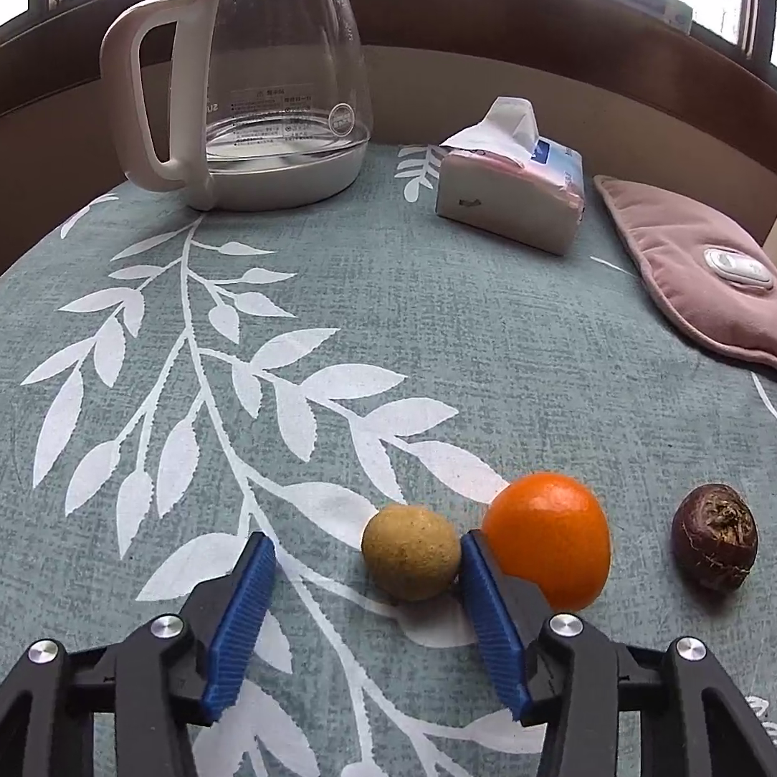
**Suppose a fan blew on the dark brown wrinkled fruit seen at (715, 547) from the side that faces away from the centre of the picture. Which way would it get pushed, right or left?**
Left.

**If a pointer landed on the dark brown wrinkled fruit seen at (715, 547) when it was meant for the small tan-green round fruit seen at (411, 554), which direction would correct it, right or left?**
Left.

